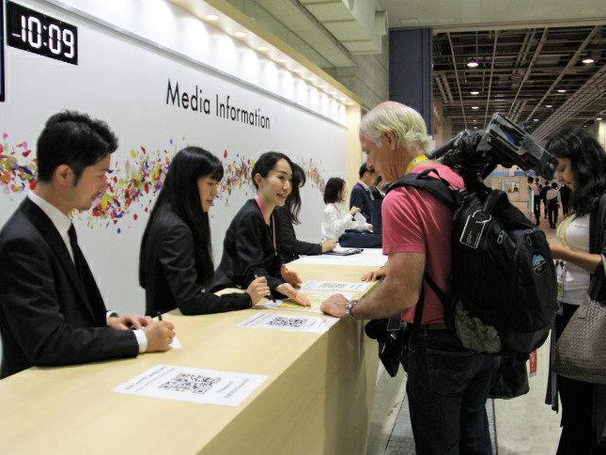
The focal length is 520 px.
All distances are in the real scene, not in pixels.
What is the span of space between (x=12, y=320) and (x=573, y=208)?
2101 mm

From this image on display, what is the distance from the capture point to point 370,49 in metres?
7.43

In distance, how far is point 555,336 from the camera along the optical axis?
88.2 inches

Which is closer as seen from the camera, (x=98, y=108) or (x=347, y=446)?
(x=347, y=446)

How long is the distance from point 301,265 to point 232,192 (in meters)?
1.66

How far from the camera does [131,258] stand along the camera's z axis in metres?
3.18

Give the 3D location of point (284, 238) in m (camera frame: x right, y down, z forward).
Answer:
(-0.12, 0.07, 3.47)

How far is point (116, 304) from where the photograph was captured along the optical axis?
10.1 feet

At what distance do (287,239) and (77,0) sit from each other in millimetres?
1799

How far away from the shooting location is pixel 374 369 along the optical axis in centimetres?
287

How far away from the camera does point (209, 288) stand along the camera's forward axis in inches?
86.1

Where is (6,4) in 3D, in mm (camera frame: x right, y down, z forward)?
(-1264, -951, 2260)

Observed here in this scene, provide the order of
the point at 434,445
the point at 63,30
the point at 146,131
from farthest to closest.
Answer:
the point at 146,131 > the point at 63,30 > the point at 434,445

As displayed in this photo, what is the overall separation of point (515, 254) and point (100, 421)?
105cm

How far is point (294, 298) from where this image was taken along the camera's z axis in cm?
206

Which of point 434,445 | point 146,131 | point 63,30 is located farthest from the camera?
point 146,131

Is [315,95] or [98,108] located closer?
[98,108]

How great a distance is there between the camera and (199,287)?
1870 mm

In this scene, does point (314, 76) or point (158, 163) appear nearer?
point (158, 163)

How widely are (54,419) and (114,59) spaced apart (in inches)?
95.8

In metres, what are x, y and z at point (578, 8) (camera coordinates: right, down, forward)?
(4.22, -3.35, 7.93)

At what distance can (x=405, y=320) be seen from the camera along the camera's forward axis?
1.63 m

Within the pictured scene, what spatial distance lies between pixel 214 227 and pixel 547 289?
10.4 feet
